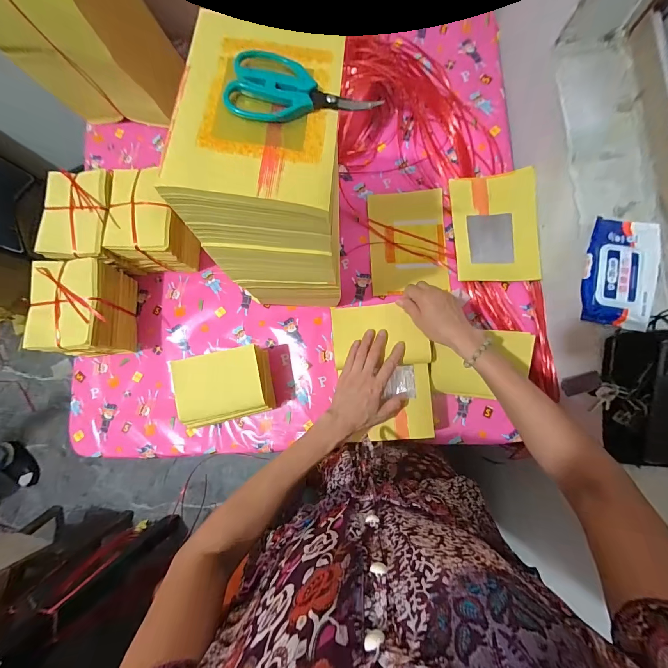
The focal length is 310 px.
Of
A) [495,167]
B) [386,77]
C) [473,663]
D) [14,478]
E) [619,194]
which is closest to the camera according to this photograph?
[473,663]

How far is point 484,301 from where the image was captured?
621 millimetres

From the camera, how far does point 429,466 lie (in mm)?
464

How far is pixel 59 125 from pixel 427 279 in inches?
85.63

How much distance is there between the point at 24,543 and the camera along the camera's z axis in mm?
1001

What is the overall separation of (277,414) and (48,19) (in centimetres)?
78.4

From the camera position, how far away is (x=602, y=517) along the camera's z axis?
29.7cm

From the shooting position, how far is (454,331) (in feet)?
1.43

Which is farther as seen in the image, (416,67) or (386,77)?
(416,67)

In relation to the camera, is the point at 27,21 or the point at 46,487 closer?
the point at 27,21

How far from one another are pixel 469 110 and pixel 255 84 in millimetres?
583

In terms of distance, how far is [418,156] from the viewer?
0.68m

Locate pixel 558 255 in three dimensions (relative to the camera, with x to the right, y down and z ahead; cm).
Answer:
(40.9, -14.3, 55.8)

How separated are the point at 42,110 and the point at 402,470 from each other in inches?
91.85

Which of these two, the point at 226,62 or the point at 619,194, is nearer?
the point at 226,62

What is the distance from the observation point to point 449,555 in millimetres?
232

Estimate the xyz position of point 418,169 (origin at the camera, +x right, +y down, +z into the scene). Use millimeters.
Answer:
(188, -364, 678)

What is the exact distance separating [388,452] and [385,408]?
0.07 meters

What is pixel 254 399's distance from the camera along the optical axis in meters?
0.55

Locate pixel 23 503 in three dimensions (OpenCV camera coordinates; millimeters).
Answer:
(-1480, 809, 1457)

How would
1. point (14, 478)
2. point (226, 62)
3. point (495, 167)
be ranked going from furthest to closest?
point (14, 478) → point (495, 167) → point (226, 62)

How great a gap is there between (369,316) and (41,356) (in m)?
1.68

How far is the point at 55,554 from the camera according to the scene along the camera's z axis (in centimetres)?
132.6
